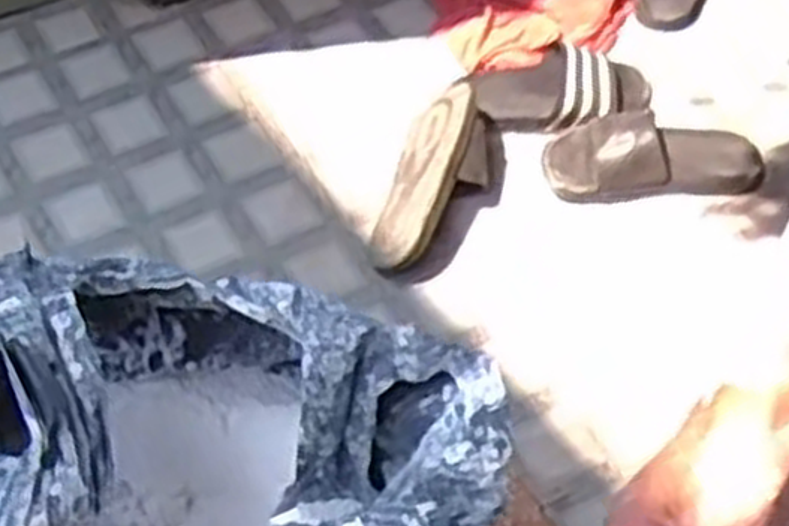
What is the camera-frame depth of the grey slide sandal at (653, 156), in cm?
140.2
